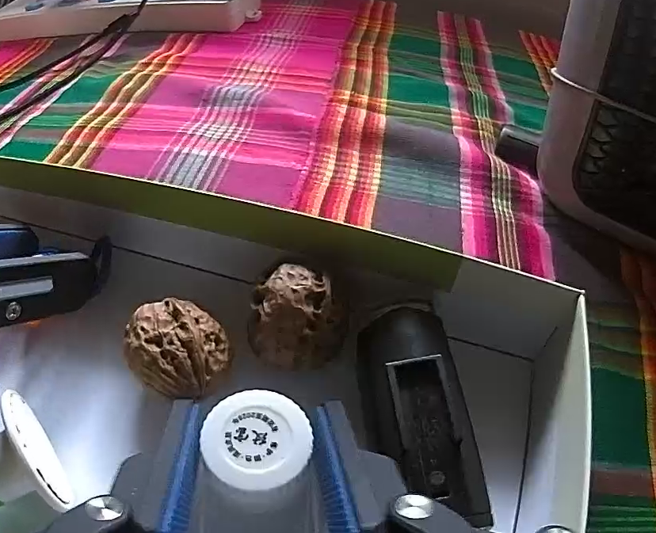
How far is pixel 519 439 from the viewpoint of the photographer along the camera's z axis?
129 millimetres

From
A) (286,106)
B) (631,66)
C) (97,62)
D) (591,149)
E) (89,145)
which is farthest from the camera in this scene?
(97,62)

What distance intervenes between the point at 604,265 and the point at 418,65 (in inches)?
7.18

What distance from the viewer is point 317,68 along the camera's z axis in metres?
0.283

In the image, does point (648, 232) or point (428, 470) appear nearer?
point (428, 470)

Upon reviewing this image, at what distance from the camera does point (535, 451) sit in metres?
0.121

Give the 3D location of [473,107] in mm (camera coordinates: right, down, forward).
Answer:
(86, -92, 266)

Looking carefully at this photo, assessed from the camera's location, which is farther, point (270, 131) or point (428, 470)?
point (270, 131)

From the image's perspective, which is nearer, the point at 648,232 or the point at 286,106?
the point at 648,232

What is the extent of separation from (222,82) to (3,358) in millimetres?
194

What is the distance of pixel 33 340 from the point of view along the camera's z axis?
0.138 metres

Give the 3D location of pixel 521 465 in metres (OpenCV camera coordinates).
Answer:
(0.057, 0.055, 0.124)

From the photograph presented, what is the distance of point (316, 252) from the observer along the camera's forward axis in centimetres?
14.3

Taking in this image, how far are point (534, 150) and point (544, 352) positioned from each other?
12.6cm

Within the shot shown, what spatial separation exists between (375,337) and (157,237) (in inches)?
3.19

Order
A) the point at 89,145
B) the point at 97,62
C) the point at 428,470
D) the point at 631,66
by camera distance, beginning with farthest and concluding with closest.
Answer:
the point at 97,62
the point at 89,145
the point at 631,66
the point at 428,470

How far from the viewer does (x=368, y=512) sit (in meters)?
0.075

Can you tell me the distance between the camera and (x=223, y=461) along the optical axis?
10.2cm

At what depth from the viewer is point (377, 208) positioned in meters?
0.194

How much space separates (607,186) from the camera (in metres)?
0.172

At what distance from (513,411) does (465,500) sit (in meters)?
0.045

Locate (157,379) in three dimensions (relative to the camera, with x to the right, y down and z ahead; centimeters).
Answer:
(-4.3, 2.9, 11.6)

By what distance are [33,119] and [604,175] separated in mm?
287
